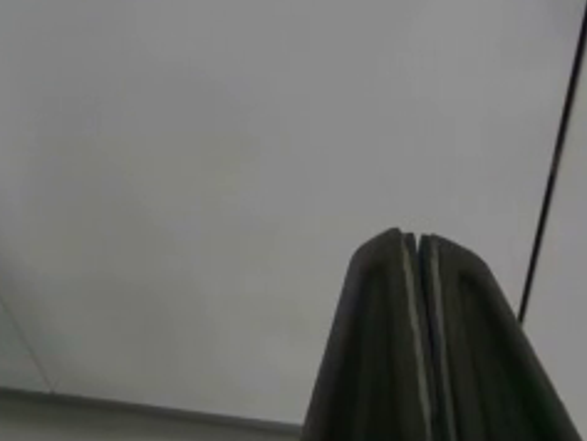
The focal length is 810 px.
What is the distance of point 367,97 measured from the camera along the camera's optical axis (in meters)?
0.425

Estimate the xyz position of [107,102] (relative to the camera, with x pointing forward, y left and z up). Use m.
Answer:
(0.460, 0.101, 0.064)

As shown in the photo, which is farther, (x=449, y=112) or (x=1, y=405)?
(x=1, y=405)

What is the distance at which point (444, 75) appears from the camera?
406 millimetres

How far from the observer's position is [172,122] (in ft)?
1.516

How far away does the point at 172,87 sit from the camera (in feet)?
1.456

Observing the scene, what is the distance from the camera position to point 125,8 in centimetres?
41.2

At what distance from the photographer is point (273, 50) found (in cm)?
41.4

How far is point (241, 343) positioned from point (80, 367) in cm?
16.0

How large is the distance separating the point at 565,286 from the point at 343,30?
0.750 ft

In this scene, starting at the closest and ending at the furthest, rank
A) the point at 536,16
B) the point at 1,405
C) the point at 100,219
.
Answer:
1. the point at 536,16
2. the point at 100,219
3. the point at 1,405

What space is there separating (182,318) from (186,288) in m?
0.038

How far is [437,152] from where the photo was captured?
444 mm

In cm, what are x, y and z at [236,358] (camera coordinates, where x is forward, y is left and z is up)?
(63.6, 4.4, -11.0)

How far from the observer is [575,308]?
1.708ft

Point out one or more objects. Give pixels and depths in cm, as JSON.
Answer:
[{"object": "cabinet doors", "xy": [209, 87], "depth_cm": 43.9}]

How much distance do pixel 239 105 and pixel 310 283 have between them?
0.504 feet

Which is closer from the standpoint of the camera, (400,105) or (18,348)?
(400,105)
